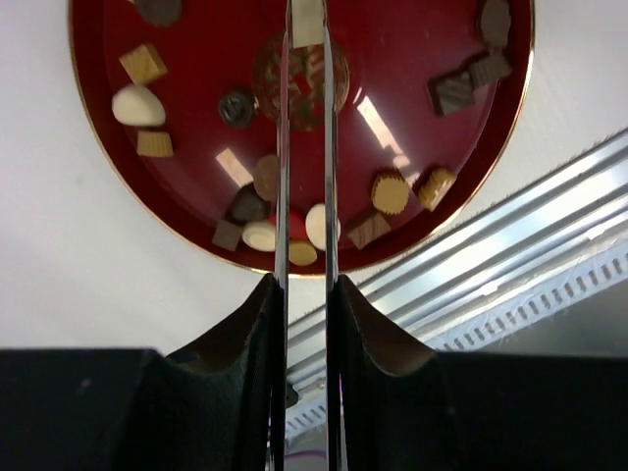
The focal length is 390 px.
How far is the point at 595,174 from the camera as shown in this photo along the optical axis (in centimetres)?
30.1

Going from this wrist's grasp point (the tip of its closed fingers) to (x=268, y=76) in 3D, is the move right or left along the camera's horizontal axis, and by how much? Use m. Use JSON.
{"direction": "left", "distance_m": 0.030}

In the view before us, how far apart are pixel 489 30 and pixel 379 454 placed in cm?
26.9

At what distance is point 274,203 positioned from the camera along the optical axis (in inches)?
12.22

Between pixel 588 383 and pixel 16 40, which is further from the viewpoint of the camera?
pixel 16 40

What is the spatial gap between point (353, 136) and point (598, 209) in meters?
0.21

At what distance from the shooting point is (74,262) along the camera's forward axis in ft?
1.17

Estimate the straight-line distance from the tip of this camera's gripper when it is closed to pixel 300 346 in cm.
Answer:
25.8

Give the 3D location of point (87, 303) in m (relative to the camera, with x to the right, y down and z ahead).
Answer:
(-0.223, 0.065, 0.376)

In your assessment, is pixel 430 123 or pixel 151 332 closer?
pixel 430 123

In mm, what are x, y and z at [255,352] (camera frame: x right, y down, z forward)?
(-13, 24, 81)

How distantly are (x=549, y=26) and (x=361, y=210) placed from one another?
180 mm

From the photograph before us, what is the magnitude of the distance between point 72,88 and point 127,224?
0.371 feet

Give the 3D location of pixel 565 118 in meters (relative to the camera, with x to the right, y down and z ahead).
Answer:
(0.186, -0.089, 0.283)

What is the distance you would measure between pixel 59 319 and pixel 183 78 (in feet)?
0.92

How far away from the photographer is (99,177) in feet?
1.04

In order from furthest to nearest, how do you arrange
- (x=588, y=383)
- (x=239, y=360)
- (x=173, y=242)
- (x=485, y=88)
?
(x=173, y=242) → (x=485, y=88) → (x=239, y=360) → (x=588, y=383)

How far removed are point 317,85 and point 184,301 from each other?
0.764 ft

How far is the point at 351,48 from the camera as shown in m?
0.27

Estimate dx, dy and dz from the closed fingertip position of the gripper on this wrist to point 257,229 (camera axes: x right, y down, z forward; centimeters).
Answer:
(-4.3, -2.5, 16.6)

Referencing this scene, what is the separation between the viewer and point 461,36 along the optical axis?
259mm

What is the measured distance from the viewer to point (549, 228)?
323mm

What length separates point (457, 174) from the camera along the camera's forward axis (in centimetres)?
30.0

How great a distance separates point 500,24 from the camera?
0.24 m

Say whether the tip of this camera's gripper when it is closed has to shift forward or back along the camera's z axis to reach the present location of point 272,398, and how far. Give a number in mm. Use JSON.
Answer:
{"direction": "back", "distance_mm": 33}

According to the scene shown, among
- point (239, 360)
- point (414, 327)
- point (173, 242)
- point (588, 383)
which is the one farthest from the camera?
point (414, 327)

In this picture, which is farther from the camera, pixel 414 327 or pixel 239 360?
pixel 414 327
